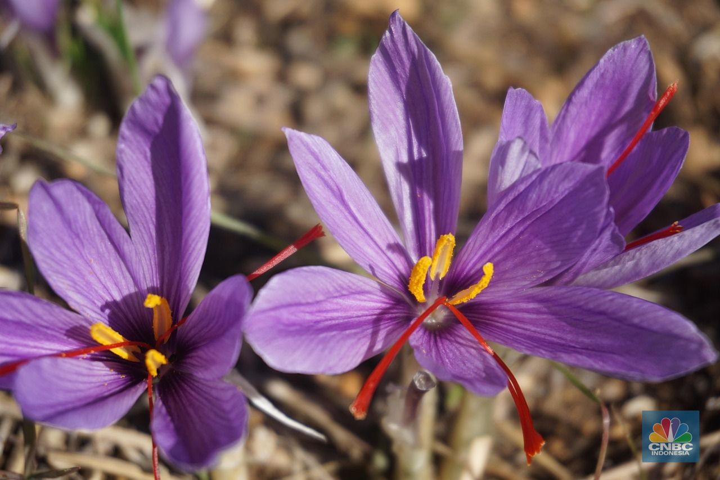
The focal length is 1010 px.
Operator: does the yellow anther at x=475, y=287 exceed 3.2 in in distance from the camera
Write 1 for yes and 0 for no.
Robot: 1
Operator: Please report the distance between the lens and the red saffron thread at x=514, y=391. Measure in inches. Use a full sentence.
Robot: The red saffron thread at x=514, y=391 lies at roughly 6.0 in from the camera.
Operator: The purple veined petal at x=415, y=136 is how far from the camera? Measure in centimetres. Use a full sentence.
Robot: In this image, the depth of the purple veined petal at x=415, y=136 is roughly 16.0 cm.
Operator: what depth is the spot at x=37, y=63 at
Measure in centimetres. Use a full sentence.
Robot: The estimated depth of the spot at x=37, y=63 from the camera is 23.9 cm.
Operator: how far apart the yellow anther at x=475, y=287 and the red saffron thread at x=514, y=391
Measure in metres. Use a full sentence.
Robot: The distance from the yellow anther at x=475, y=287 to the red saffron thread at x=514, y=391 is 0.017 m.
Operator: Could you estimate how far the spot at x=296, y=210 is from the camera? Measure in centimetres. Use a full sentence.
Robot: Measured from the camera, the spot at x=296, y=210 is 23.7 cm away.
